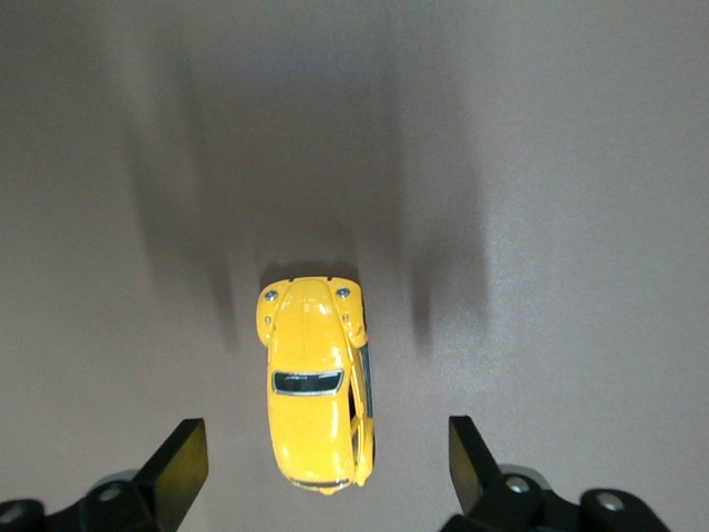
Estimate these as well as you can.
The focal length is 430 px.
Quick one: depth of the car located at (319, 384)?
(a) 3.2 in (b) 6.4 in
(b) 6.4 in
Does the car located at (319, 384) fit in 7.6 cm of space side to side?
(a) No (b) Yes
(b) Yes
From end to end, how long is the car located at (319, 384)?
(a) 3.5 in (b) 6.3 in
(a) 3.5 in
